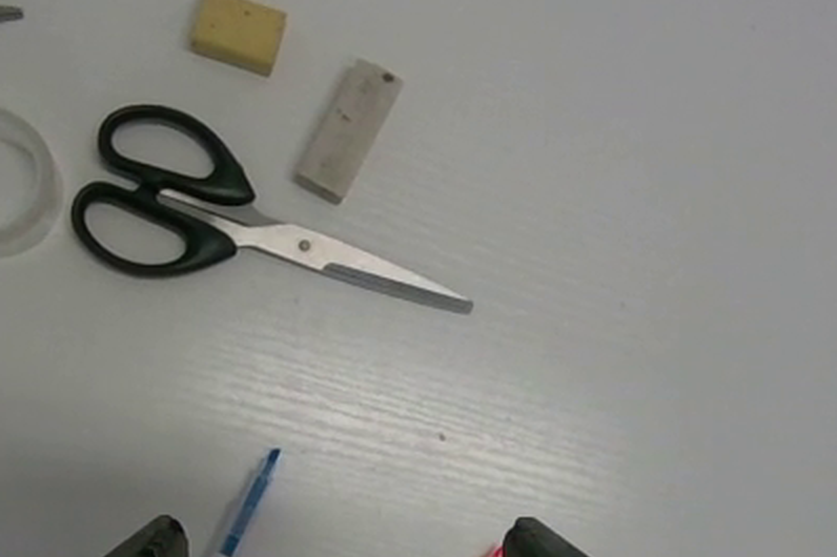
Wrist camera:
> Without touching the camera, which way should the beige eraser located at <238, 32> be moved sideways so that it's centred horizontally in the frame?
Right.
> width of the beige eraser located at <238, 32> more than 3in?
Nope.
